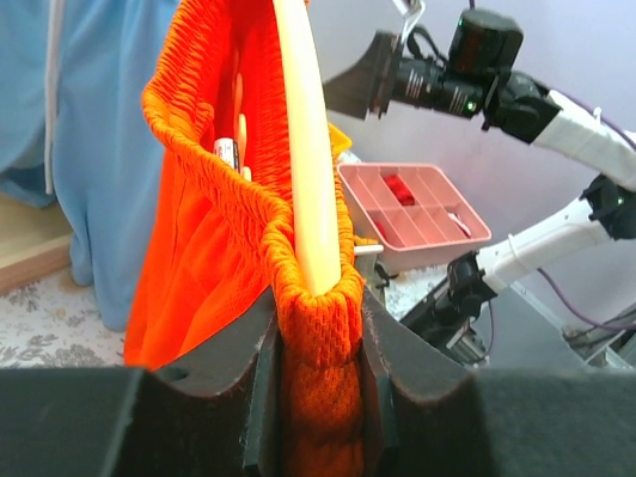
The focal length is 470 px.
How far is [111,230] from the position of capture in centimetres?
57.9

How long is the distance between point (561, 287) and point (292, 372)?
41.95 inches

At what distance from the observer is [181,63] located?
8.25 inches

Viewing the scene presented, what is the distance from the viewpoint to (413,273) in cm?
94.8

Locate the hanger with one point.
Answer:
(304, 140)

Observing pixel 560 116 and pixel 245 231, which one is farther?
pixel 560 116

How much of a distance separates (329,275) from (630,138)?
0.632m

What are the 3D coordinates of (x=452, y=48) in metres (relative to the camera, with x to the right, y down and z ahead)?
(0.154, -0.217, 0.526)

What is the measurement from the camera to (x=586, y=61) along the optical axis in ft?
2.775

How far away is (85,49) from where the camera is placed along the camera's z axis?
1.666 feet

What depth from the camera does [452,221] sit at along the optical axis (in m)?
1.012

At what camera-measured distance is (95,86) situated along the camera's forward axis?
523mm

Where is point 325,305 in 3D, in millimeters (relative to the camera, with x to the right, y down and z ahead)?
(2, 14, 102)

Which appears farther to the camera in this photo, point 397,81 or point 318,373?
point 397,81

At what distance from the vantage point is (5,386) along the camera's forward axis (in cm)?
3.3

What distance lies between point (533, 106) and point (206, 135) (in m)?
0.464

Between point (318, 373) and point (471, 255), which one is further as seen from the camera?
point (471, 255)

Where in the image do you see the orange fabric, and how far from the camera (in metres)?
(190, 237), 0.211 metres

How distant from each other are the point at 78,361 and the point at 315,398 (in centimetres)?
58.0
